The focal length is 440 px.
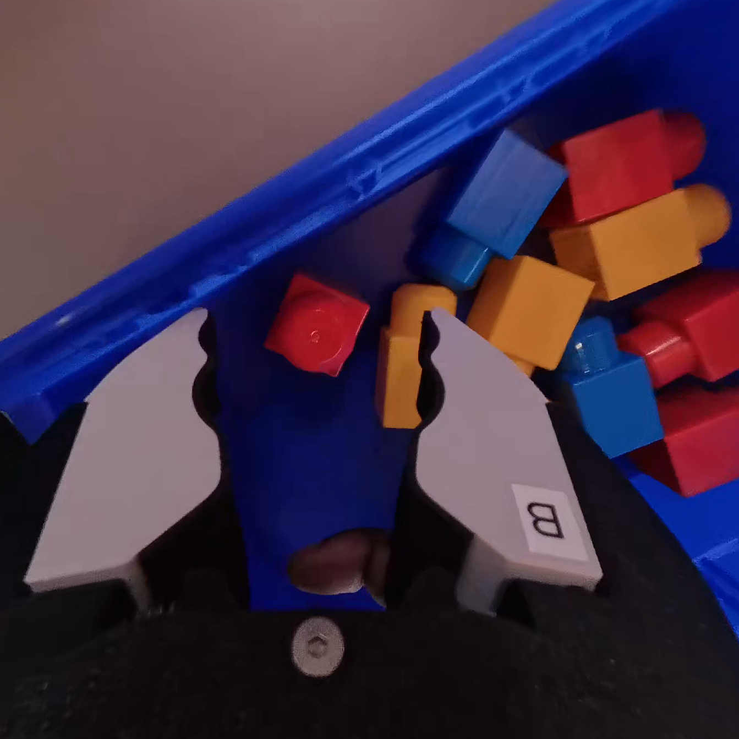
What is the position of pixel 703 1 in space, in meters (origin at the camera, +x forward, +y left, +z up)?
(0.155, -0.111, 0.126)

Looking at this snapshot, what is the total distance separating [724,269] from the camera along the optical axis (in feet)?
0.69

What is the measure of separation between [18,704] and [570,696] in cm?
5.7

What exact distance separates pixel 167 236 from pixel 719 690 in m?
0.21

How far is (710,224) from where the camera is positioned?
186 mm

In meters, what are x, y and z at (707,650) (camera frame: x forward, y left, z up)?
(0.061, -0.040, -0.033)

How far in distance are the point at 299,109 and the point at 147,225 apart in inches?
3.33

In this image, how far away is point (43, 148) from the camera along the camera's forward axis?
17.0cm

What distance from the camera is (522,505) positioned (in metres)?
0.08

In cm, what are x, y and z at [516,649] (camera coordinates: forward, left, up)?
(5.5, -1.6, -3.1)

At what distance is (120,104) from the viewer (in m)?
0.17

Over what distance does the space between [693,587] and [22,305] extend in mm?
243

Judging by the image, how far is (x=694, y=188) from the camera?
18.8 centimetres

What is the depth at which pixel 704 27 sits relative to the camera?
0.16m

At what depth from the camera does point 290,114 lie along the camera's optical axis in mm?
181

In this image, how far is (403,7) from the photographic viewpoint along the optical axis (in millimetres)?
176
